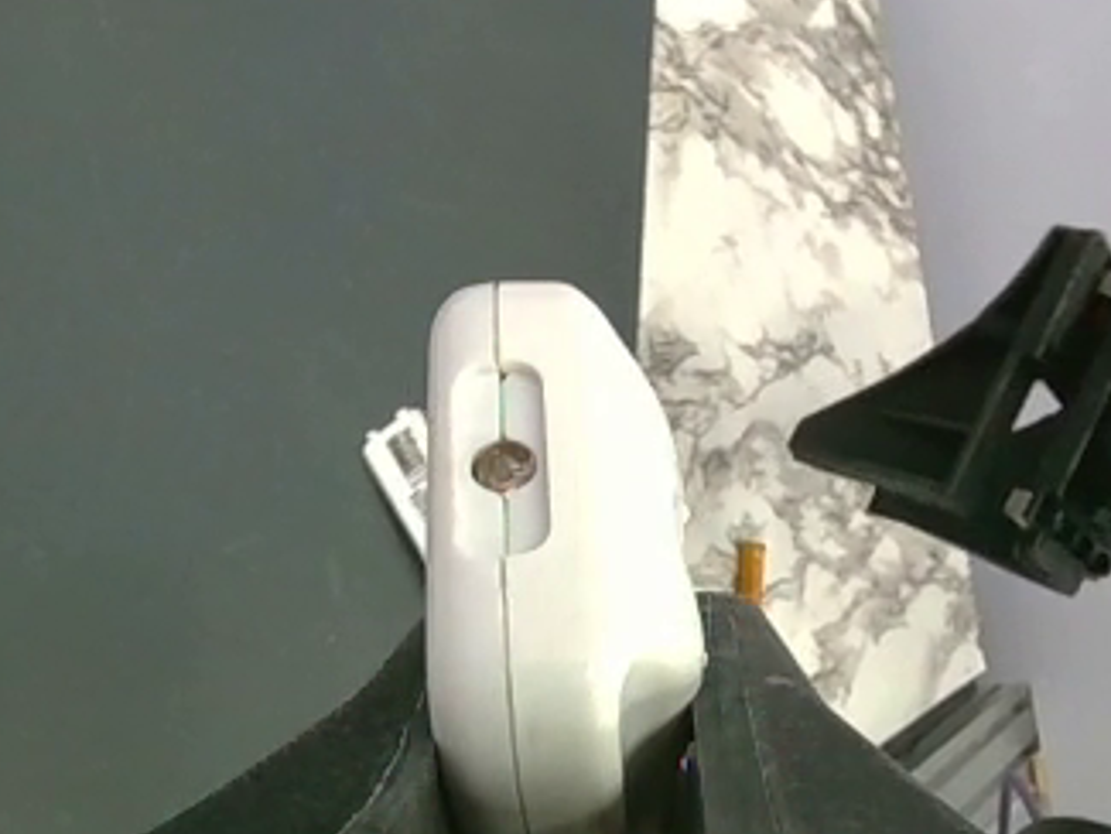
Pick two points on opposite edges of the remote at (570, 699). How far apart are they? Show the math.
Physical size ≈ 2.2 cm
Opposite edges: (430, 704), (697, 696)
Apparent size = √((697 - 430)² + (704 - 696)²) = 267 px
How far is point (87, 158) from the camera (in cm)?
28.3
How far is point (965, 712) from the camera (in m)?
0.786
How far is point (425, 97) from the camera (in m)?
0.380
